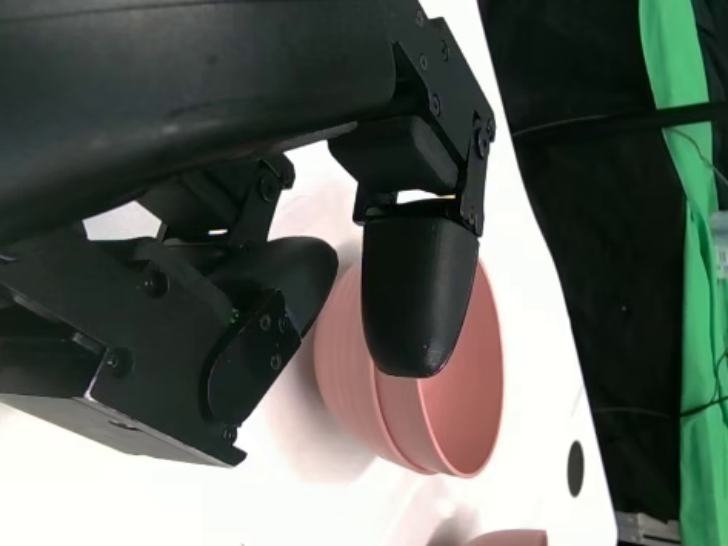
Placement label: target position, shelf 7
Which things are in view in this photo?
A black robotic gripper, pink bowls, a white table, and black and green material in the background are in view.

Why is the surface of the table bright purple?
It is not purple; it is white.

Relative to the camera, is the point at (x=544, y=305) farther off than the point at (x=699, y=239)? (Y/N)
N

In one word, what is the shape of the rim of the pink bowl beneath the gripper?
Round

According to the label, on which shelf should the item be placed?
The item should be placed on shelf 7.

